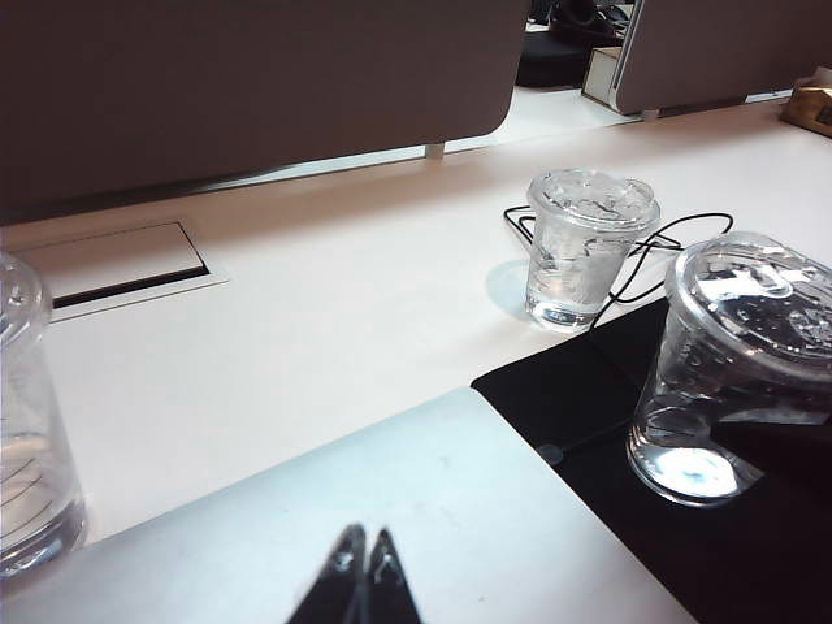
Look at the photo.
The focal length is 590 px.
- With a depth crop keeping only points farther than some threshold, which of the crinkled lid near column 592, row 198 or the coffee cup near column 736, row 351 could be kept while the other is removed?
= the crinkled lid
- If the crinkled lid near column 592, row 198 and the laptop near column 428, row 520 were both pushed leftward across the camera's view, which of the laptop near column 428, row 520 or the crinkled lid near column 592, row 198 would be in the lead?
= the laptop
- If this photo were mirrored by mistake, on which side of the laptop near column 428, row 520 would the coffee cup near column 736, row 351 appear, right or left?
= left
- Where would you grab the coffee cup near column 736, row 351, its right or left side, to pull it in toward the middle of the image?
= left
